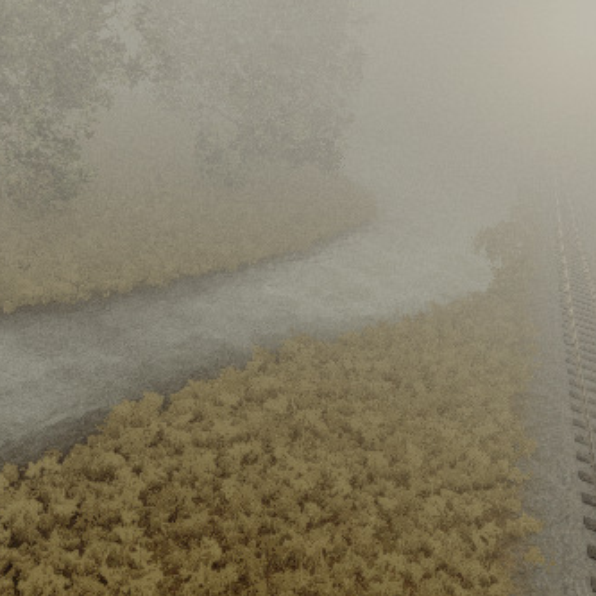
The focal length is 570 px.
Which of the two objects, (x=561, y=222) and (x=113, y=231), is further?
(x=561, y=222)

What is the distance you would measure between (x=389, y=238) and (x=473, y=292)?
359 inches

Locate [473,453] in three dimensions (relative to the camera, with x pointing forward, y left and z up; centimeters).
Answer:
(1569, -500, -438)

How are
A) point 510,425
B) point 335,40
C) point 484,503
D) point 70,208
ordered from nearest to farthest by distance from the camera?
point 484,503, point 510,425, point 70,208, point 335,40

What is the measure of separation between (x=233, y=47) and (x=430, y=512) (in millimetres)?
30019

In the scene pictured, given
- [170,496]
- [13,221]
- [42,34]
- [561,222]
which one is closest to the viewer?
[170,496]

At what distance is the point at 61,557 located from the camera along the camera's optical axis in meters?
11.4

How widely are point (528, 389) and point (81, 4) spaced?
20482 mm

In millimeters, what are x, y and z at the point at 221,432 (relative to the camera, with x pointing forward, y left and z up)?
(15122, 1813, -3374)

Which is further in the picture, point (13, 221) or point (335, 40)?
point (335, 40)

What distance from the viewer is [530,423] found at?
58.2 ft

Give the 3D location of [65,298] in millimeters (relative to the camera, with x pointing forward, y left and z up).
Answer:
(20852, 7600, 43)

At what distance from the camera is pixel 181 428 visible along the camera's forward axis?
15.7m

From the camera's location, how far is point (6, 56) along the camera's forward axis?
2296 centimetres

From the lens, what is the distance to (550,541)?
514 inches

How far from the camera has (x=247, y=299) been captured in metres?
23.9

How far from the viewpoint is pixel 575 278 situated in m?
33.7

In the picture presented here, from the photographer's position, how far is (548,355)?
74.6ft

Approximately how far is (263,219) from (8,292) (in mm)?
15015

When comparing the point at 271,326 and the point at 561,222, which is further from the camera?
the point at 561,222

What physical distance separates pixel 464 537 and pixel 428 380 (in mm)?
7177

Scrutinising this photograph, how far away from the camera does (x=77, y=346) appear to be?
61.3ft
